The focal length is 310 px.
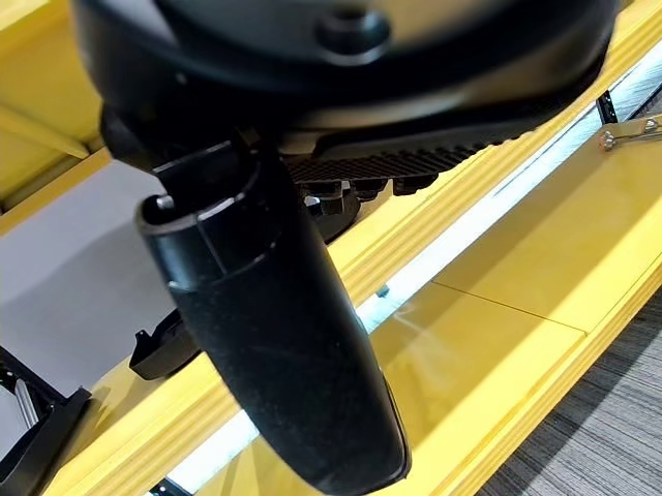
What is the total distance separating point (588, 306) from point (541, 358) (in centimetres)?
13.4

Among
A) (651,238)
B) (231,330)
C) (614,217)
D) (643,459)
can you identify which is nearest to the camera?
(231,330)

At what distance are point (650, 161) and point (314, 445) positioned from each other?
108.1 cm

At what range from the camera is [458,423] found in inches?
20.46

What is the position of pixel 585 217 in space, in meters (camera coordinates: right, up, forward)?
(0.605, 0.097, 0.735)

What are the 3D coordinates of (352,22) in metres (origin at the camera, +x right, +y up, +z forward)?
(0.003, 0.030, 0.040)

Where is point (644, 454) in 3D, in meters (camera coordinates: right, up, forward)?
(0.504, -0.314, 0.483)

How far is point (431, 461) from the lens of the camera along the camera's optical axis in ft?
1.627

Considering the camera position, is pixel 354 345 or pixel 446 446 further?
pixel 446 446

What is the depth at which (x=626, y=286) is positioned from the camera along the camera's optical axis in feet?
1.784

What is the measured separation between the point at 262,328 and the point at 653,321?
88.4 cm

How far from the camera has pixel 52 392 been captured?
70.2cm

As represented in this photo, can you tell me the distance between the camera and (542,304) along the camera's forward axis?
0.613 m

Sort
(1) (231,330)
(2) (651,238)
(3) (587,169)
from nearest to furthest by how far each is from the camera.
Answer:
(1) (231,330) < (2) (651,238) < (3) (587,169)

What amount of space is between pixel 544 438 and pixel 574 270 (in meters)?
0.334

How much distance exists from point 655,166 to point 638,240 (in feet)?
0.929

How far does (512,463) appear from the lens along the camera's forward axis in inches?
23.05

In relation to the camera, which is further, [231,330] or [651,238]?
[651,238]

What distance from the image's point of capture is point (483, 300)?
710 mm

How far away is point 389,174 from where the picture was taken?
78mm

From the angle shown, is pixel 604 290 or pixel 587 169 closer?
pixel 604 290

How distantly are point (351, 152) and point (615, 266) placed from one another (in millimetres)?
753

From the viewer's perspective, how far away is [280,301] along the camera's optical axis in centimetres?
6.5
